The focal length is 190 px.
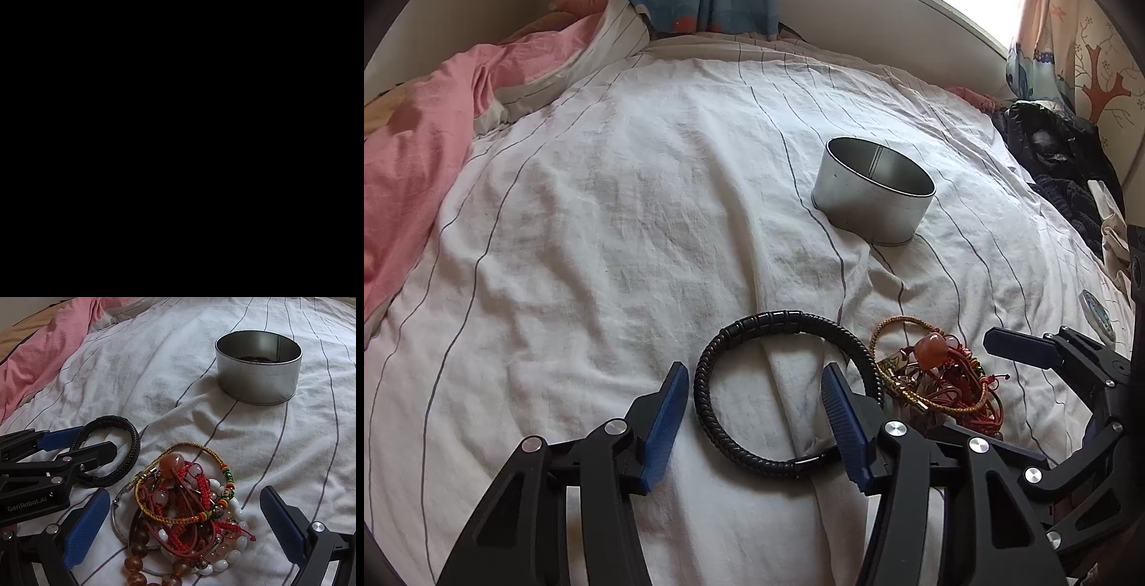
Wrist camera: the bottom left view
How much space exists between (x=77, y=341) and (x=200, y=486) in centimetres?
41.9

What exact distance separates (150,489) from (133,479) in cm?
2.3

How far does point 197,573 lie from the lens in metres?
0.098

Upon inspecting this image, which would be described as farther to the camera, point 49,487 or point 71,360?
point 71,360

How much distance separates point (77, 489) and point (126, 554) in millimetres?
71

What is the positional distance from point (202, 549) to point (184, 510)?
0.027 m

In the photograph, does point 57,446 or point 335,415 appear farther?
point 57,446

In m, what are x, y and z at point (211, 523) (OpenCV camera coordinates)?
(0.020, 0.049, 0.103)

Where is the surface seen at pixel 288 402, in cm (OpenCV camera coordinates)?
(11.2, -4.0, 16.3)

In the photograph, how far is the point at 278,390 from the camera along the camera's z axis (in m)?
0.159

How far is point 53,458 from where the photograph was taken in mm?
172

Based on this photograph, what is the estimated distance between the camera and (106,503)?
104 millimetres

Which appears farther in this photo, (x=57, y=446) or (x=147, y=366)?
(x=147, y=366)

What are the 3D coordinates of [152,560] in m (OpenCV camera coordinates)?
(-0.018, 0.080, 0.105)

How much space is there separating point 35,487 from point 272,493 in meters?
0.132

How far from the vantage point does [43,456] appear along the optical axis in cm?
17.8

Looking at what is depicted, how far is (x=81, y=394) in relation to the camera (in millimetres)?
238

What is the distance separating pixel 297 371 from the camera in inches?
5.97

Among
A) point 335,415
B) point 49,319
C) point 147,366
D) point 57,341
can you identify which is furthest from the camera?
point 49,319

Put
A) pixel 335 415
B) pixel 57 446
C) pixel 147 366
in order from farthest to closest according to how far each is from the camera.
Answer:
pixel 147 366 > pixel 57 446 > pixel 335 415

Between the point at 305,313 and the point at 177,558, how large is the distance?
59.7 cm

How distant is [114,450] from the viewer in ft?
0.487

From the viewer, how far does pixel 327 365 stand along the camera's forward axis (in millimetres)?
178
